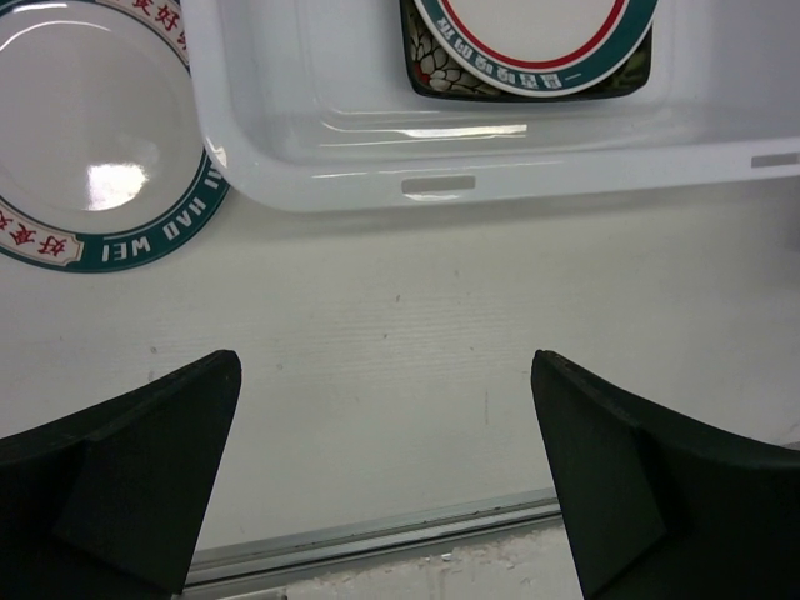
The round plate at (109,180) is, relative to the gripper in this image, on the left.
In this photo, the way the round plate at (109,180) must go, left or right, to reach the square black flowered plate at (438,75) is right.
